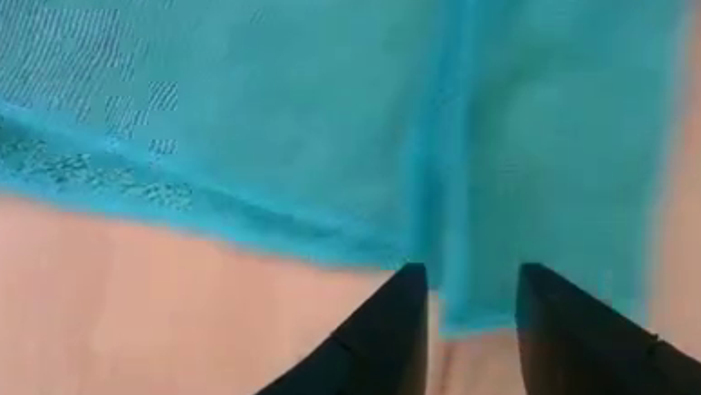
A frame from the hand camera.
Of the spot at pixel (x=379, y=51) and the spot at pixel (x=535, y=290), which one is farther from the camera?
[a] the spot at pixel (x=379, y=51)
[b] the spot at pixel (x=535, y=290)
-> [a]
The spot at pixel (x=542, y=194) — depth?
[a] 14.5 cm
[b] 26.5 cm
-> [a]
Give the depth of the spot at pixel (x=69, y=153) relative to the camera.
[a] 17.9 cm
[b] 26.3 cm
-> [a]
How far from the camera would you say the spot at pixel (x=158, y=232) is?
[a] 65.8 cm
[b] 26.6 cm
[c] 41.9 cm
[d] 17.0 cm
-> [d]
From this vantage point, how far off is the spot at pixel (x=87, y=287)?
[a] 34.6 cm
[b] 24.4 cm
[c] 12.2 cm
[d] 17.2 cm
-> [d]
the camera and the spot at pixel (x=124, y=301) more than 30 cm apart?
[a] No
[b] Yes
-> [a]
